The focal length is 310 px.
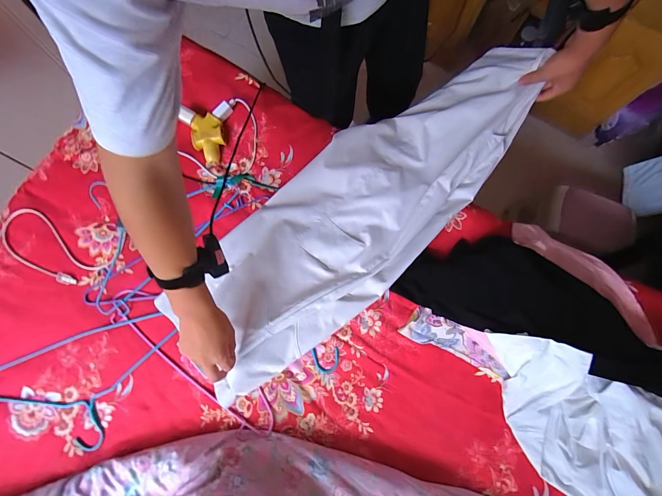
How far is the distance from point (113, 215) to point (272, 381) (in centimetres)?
50.9

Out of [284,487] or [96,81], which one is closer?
[96,81]

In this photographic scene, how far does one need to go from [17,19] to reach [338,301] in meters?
1.19

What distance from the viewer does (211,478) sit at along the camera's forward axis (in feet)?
1.68

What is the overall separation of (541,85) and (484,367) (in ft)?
1.82

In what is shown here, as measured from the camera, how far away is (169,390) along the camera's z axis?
0.61 metres

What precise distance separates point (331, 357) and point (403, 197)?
368 mm

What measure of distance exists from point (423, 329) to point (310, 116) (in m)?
0.53

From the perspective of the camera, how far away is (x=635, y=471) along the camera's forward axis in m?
0.49

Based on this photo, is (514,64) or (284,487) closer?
(284,487)

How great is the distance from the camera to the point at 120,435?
0.59 metres

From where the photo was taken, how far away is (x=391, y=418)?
61.3 centimetres

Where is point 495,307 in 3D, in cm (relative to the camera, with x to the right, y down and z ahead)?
(30.9, 11.2, 57.4)

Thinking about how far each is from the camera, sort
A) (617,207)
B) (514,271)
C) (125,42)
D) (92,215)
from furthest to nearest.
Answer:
(617,207), (92,215), (514,271), (125,42)

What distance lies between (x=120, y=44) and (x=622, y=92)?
155.4cm

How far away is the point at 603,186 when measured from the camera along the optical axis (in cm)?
129.7

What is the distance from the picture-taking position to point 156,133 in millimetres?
313

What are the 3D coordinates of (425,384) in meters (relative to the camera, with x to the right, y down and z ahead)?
(0.192, 0.276, 0.620)

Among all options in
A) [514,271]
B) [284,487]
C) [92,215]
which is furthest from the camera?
[92,215]

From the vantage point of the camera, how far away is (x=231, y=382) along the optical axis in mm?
580

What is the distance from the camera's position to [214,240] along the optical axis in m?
0.49

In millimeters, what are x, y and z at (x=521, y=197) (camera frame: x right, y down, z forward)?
(777, -205, 1251)

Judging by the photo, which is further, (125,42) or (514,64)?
(514,64)
